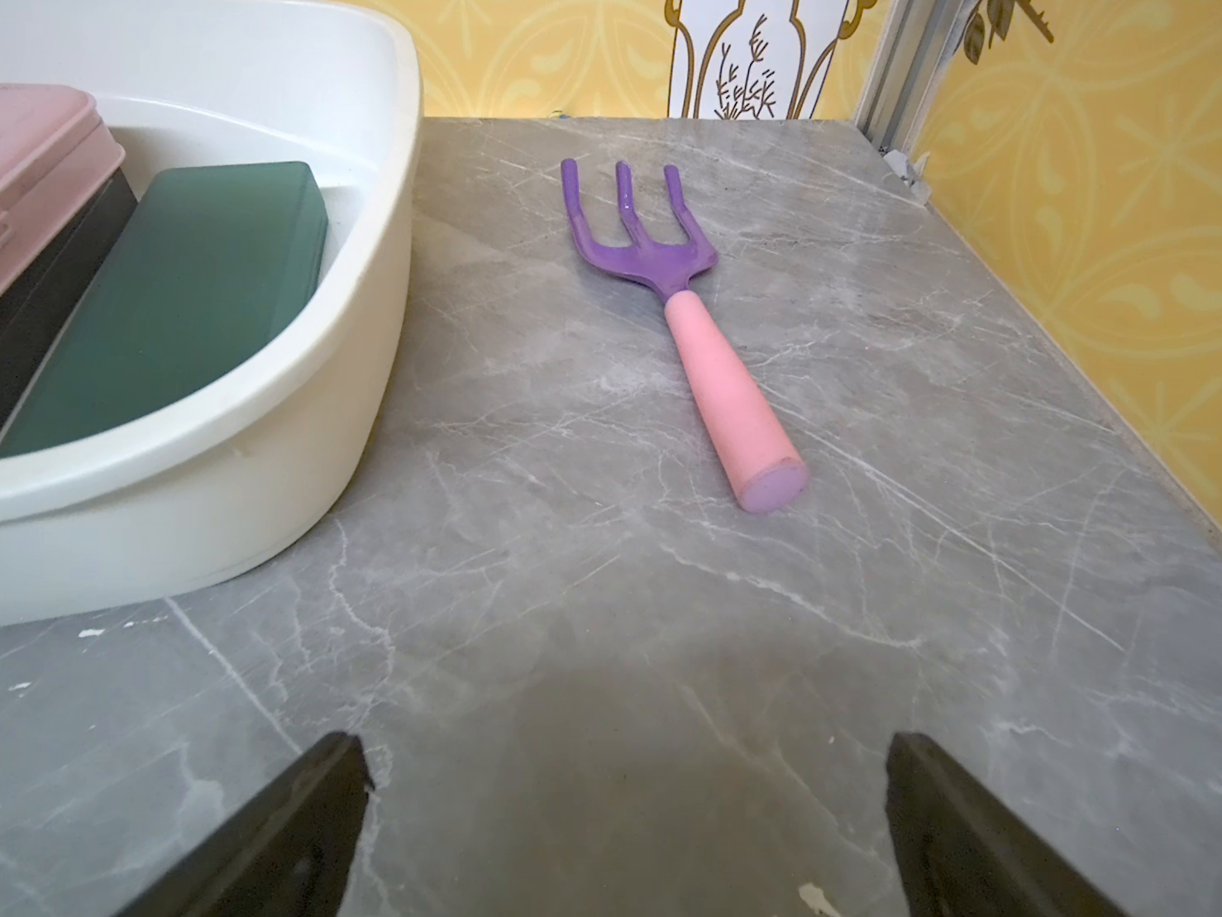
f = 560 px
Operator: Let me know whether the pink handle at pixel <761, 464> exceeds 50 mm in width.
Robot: no
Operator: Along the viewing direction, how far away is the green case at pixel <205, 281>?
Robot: roughly 217 mm
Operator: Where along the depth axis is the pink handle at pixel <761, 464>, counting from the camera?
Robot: roughly 191 mm
